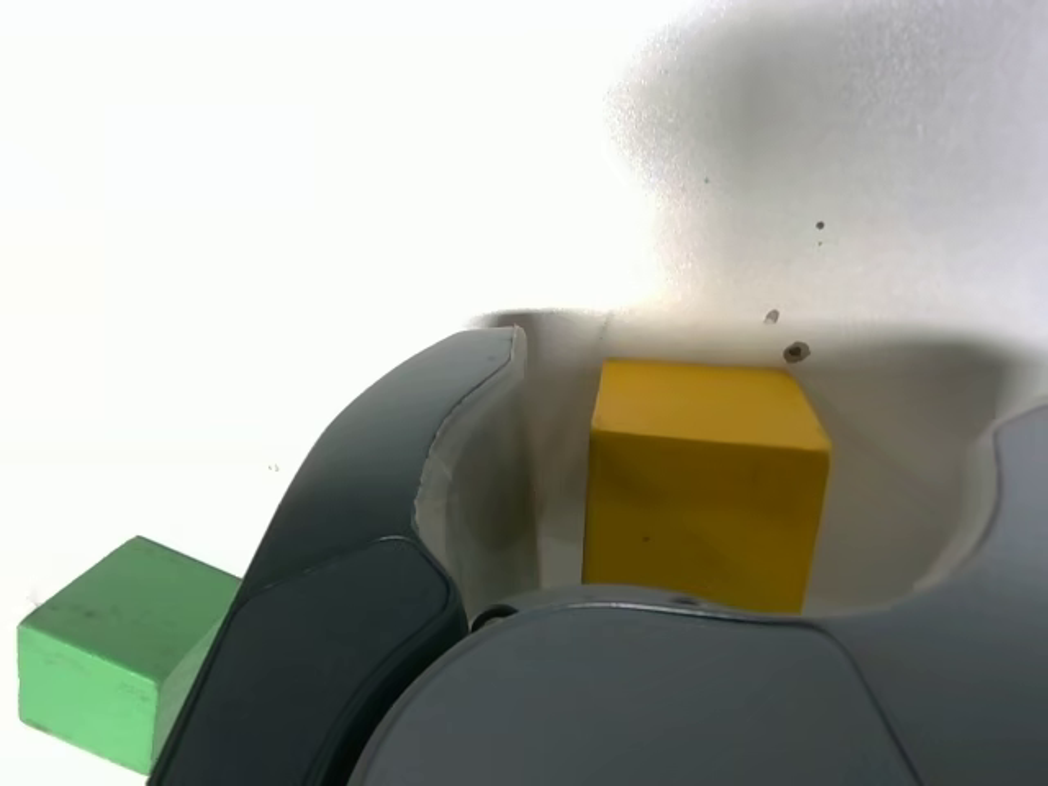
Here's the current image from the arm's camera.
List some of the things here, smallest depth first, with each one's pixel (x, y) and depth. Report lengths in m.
- yellow block: [704, 482]; 0.110 m
- green block: [107, 667]; 0.159 m

